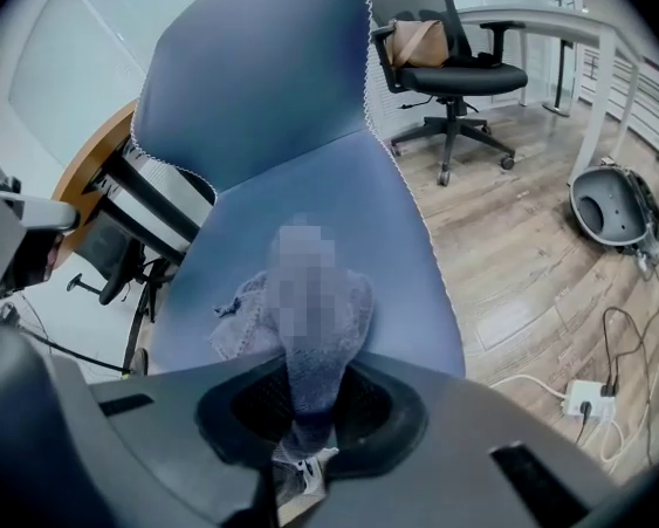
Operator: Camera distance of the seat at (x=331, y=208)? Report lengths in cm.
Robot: About 18.6 cm.
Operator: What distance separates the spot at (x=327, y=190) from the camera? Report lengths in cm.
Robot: About 20.6 cm.
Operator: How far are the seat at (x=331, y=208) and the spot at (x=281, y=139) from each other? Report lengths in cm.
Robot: About 18.8 cm.
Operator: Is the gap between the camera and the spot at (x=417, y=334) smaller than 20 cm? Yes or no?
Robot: Yes.
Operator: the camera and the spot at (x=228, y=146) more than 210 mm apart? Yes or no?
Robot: Yes.
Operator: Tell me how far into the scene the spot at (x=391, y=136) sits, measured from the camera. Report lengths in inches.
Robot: About 39.4 in.
